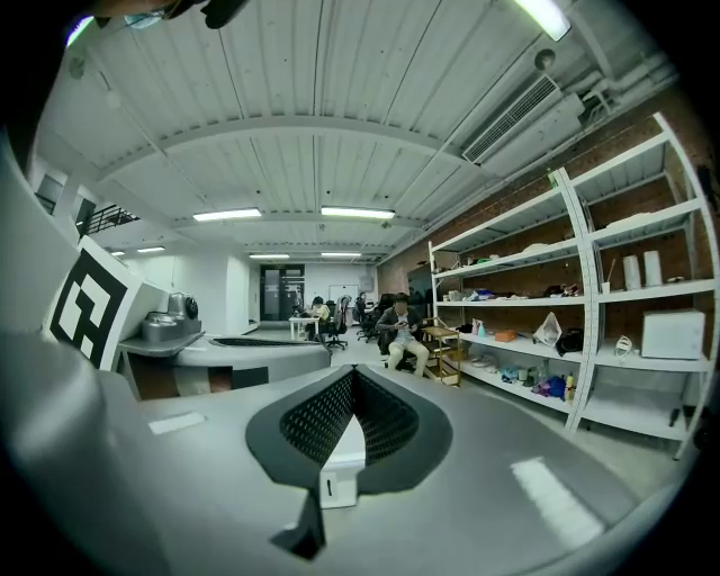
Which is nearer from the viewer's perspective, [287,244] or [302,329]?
[302,329]

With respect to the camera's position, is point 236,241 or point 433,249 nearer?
point 433,249

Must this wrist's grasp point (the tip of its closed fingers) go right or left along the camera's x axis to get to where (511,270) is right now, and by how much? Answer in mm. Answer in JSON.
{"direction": "right", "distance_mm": 1941}

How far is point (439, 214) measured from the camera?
3286 millimetres

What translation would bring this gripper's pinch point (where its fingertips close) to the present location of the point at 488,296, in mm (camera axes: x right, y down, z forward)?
(1595, 110, 1641)

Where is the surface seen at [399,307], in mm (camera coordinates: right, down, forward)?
(560, 324, 2169)

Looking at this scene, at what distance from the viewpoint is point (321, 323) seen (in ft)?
11.554

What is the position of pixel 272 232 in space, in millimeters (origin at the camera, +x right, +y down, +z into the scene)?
(-2129, -1281, 3947)

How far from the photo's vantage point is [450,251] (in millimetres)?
2565

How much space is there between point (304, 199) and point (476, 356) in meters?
3.662

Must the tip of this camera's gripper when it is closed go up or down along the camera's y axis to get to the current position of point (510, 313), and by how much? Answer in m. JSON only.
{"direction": "down", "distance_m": 0.338}

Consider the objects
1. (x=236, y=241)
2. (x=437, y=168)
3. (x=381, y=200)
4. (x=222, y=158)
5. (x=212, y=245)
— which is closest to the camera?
(x=222, y=158)

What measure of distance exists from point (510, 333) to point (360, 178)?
2.677 meters

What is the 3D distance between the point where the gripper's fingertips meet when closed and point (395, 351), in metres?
2.043

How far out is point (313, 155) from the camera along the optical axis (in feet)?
5.766

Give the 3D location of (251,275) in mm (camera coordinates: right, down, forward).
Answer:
(-3739, -279, 5453)

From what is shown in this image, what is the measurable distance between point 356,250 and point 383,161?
3456mm

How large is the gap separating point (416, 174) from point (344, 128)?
1328mm

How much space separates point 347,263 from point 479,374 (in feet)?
17.051

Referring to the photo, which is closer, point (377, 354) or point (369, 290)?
point (377, 354)

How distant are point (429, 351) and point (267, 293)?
552.9cm

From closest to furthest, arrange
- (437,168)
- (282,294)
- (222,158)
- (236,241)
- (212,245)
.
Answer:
(222,158), (437,168), (212,245), (236,241), (282,294)

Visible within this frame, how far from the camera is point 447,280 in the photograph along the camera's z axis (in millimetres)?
2957

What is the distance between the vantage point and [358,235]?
456.4 cm

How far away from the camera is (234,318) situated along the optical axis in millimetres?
4120

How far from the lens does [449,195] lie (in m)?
2.586

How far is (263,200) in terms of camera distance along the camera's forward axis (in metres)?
2.576
